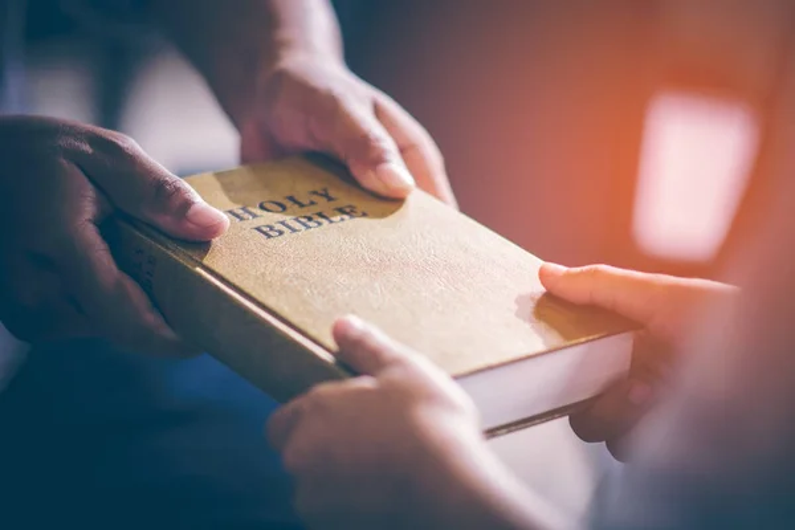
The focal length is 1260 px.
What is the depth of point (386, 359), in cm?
44.1
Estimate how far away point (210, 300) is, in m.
0.492
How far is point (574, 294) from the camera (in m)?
0.492
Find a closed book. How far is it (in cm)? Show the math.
Position in the image: (375, 281)
Endpoints: (113, 225), (630, 357)
Apparent size = sqrt((630 - 113)^2 + (357 - 225)^2) = 534 px
Physical size ≈ 21.0 cm
Depth = focal length * physical size / apparent size = 1260 * 21.0 / 534 = 49.6 cm
